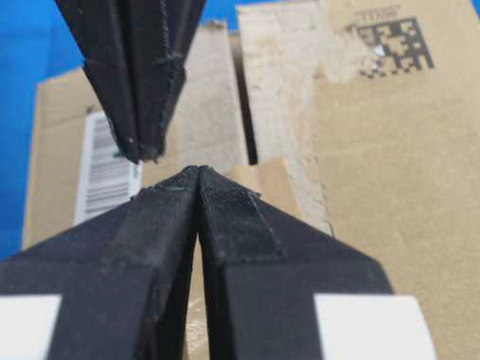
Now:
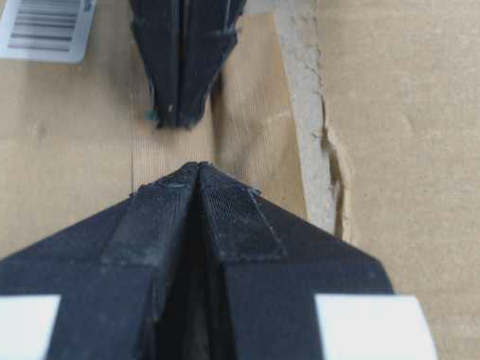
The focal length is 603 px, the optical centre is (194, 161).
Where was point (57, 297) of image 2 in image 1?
on the gripper
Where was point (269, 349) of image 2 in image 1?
on the gripper
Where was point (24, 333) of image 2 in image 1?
on the gripper
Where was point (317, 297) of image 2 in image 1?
on the gripper
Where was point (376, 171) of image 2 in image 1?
hidden
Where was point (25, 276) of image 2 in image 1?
on the gripper
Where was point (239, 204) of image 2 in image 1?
on the gripper
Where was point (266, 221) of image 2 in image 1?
on the gripper
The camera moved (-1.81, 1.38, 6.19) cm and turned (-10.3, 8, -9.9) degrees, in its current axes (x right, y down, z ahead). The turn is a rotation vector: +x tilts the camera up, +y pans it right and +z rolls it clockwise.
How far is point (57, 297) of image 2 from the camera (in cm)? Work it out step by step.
In image 1: it moves with the camera, so can't triangulate
Estimated depth ≈ 6.8 cm
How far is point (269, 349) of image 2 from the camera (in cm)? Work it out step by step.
In image 1: it moves with the camera, so can't triangulate
Estimated depth ≈ 6.2 cm
